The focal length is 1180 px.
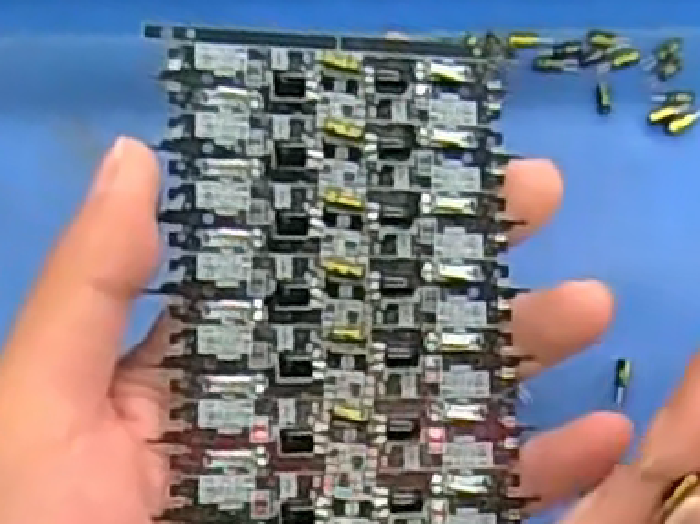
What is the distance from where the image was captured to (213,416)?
0.832ft

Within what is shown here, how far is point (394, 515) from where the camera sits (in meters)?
0.253

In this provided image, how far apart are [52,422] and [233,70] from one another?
0.290 feet

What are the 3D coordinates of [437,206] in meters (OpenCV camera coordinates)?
(0.020, -0.013, 0.272)

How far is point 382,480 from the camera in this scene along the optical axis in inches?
10.01

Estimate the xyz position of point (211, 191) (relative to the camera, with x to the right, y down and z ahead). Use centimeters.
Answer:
(-2.9, -1.5, 26.7)

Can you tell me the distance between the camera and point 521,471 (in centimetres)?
25.7

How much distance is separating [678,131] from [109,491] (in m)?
0.199

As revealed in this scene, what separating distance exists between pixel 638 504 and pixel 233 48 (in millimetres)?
136

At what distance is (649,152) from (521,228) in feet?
0.311

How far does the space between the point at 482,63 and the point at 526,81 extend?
0.074 metres

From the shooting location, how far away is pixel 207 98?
0.271 meters

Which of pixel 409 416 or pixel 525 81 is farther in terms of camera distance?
pixel 525 81

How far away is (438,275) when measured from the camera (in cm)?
26.8

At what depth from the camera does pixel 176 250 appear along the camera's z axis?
0.262 metres

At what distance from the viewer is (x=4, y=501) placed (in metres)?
0.236

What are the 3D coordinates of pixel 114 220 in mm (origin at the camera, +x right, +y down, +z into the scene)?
(-47, -8, 253)

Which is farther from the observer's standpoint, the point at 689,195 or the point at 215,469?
the point at 689,195

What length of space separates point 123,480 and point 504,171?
10.9 centimetres

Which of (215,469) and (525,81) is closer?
(215,469)

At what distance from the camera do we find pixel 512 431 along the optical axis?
0.261m
